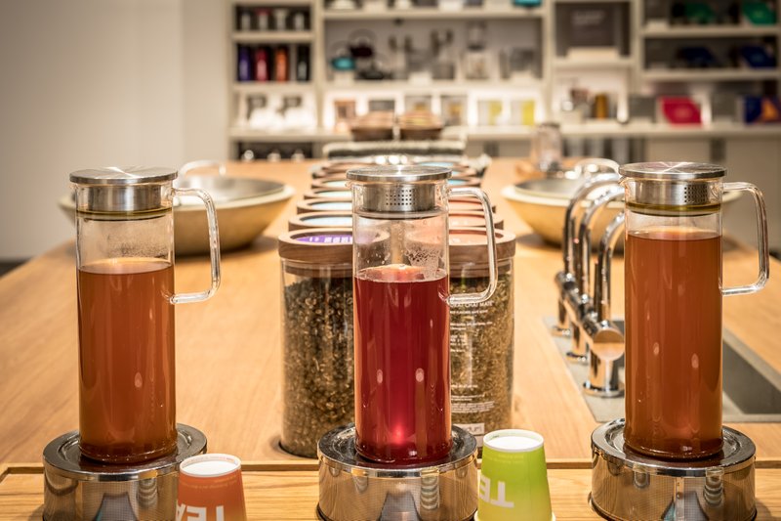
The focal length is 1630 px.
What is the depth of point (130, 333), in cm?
151.9
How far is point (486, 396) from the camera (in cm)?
177.2
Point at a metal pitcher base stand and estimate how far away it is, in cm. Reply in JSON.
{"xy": [113, 482], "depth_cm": 151.4}
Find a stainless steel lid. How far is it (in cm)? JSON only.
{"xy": [123, 175], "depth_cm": 149.9}
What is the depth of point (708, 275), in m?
1.511
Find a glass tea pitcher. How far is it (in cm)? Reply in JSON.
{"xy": [677, 306], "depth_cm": 151.0}
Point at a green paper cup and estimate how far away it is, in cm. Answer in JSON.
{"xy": [513, 478], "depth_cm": 147.5}
